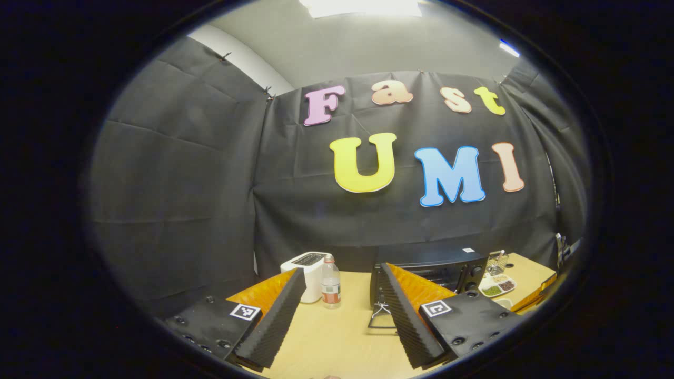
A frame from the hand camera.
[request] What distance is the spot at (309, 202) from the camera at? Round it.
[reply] Roughly 35 in.
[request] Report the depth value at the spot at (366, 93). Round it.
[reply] Roughly 36 in.
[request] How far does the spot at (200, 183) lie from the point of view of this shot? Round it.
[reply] Roughly 24 in.
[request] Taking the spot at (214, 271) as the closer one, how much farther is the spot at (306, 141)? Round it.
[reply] Roughly 16 in.
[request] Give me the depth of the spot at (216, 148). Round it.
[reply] Roughly 28 in.
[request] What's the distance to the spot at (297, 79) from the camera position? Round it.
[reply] Roughly 82 in.
